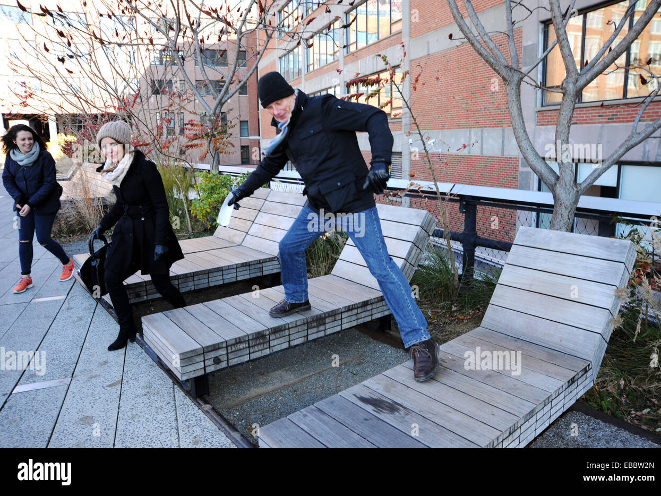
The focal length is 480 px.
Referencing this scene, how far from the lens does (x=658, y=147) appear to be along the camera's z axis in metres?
13.5

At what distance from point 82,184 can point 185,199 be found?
7.00 ft

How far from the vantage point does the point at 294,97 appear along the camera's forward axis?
304 centimetres

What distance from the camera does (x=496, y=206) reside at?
448cm

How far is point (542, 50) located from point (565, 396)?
1700 centimetres

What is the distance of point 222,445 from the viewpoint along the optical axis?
2.60m

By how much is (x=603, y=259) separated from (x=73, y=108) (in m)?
11.3

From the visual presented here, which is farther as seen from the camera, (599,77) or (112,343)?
(599,77)

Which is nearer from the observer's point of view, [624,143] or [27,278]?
[624,143]

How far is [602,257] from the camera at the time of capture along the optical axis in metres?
3.15

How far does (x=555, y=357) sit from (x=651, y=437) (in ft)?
2.05

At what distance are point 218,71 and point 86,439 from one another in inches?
288

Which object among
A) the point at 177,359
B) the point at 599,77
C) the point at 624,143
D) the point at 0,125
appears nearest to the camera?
the point at 177,359

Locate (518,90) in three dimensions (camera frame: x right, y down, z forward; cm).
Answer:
(163, -136, 415)

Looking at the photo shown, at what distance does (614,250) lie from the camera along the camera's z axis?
3.13 meters

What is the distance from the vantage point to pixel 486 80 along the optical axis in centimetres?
1852

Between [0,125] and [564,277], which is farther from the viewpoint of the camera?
[0,125]

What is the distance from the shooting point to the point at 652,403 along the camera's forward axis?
9.69ft

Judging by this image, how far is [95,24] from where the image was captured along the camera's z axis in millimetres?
8337

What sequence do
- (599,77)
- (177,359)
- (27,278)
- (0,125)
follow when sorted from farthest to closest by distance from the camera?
(0,125), (599,77), (27,278), (177,359)

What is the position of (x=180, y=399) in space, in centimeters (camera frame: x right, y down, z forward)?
(-97, 98, 313)

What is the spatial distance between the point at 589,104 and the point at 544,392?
591 inches
